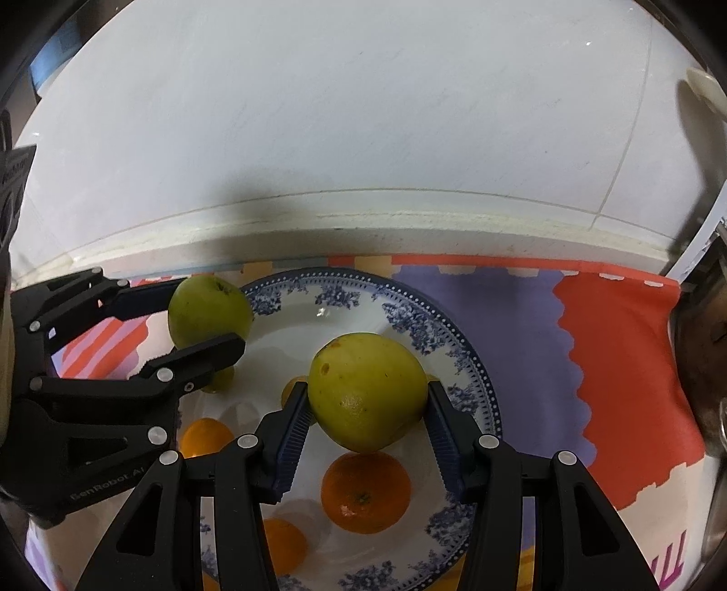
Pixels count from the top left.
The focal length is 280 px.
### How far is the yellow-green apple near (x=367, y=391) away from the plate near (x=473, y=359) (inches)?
Roughly 3 in.

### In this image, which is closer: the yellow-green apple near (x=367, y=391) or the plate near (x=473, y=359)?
That's the yellow-green apple.

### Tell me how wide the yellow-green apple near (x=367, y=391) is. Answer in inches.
Looks like 2 in.

